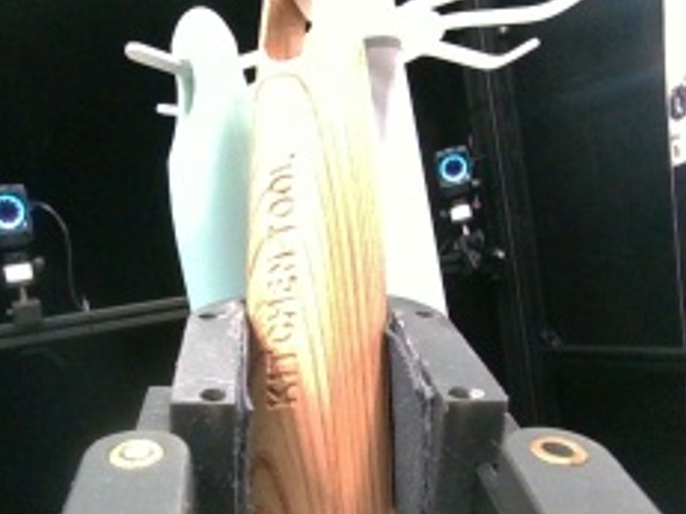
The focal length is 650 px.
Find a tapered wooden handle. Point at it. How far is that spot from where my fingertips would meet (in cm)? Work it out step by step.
Where the fingertips would meet: at (325, 373), depth ~ 11.2 cm
Tapered wooden handle: at (322, 497), depth ~ 9.1 cm
Ahead = object depth - fingertip depth = 9.1 - 11.2 = -2.1 cm
Right of the fingertips ~ -0.2 cm
Down from the fingertips ~ 1.6 cm
Distance = sqrt(ahead**2 + right**2 + down**2) = sqrt((-2.1)**2 + (-0.2)**2 + 1.6**2) = 2.6 cm
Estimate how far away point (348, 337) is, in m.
0.10
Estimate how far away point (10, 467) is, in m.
1.13
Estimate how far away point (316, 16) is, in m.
0.13
